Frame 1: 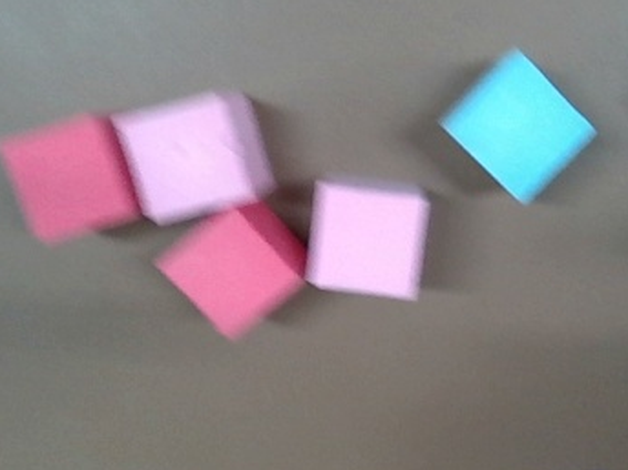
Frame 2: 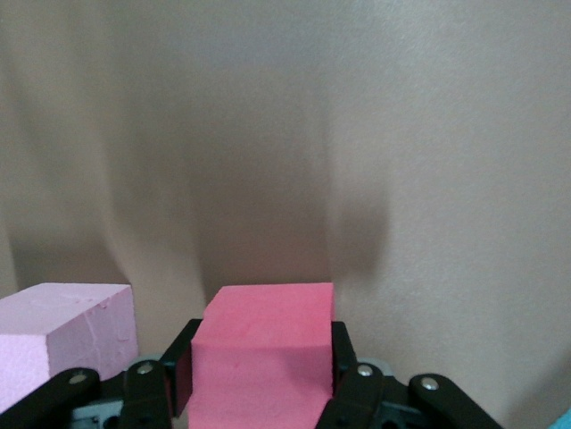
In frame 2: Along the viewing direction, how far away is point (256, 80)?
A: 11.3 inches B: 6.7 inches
B: 6.7 inches
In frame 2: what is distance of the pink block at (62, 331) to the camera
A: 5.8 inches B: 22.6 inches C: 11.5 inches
A: 5.8 inches
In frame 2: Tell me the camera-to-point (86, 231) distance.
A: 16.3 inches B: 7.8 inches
B: 7.8 inches
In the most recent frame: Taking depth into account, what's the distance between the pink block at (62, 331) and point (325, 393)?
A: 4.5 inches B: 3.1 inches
A: 4.5 inches
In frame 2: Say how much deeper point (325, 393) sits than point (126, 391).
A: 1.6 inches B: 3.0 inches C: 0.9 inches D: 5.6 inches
C: 0.9 inches
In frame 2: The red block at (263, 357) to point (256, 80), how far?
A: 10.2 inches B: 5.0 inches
B: 5.0 inches
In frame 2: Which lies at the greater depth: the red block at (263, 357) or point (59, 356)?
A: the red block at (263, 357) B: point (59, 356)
B: point (59, 356)
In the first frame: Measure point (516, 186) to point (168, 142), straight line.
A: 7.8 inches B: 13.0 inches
A: 7.8 inches
